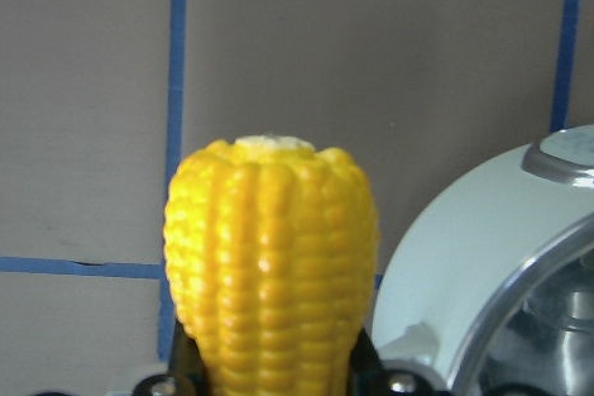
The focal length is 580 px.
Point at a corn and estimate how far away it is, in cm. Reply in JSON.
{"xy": [272, 262], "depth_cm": 11.7}
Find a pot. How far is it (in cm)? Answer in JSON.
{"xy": [493, 252], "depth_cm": 26.0}
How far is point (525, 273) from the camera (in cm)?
24.0
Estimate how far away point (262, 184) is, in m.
0.121
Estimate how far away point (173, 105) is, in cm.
37.5
